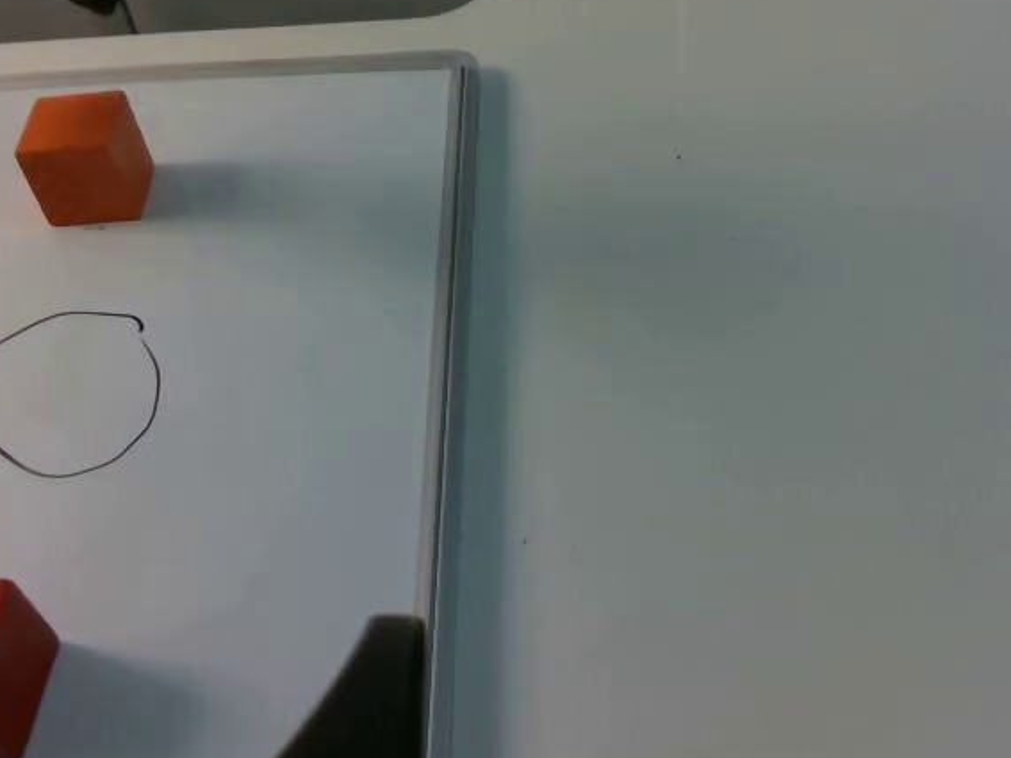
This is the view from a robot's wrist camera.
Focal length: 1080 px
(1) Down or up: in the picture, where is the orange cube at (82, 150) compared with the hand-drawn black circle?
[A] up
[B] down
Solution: A
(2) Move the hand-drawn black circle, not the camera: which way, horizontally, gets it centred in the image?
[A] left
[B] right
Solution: B
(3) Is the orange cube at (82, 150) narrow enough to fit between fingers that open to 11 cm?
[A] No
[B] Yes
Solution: B
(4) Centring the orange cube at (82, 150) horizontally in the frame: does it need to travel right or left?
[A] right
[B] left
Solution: A
